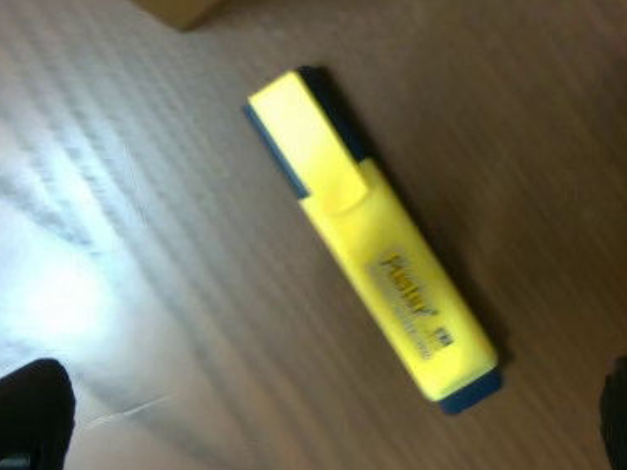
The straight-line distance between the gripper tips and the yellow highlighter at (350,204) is 7.6 cm.
